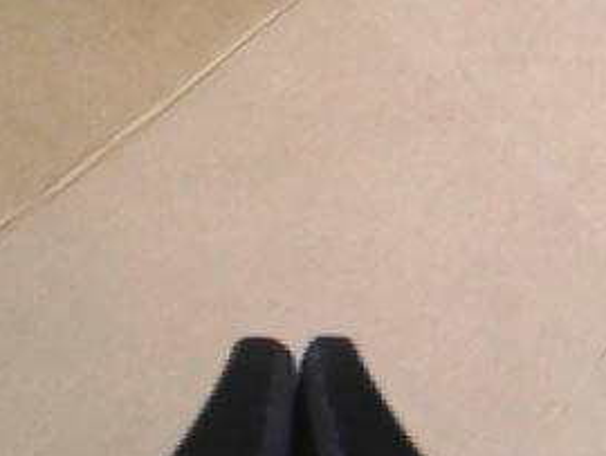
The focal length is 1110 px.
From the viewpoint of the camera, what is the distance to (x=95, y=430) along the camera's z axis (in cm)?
38.1

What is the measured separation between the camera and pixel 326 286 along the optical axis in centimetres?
41.6

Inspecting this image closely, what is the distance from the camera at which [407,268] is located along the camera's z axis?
42.6cm

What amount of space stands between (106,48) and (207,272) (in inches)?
3.92

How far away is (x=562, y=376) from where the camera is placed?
1.389ft

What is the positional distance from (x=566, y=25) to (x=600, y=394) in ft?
0.53

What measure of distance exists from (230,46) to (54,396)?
154mm

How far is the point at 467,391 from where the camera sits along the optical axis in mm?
414

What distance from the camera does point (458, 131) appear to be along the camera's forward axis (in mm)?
451

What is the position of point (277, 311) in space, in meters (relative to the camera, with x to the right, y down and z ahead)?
(-0.009, 0.030, 0.409)

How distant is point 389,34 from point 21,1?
15.1 centimetres

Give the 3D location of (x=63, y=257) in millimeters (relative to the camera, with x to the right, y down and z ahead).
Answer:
(-86, 10, 400)

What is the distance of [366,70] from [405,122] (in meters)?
0.03

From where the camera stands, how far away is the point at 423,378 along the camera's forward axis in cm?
41.2

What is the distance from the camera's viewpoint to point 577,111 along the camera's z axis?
46.7 centimetres

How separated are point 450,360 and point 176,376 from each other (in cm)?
10.1

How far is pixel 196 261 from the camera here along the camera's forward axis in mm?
409

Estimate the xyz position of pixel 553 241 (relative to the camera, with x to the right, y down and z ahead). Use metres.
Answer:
(0.099, 0.005, 0.443)
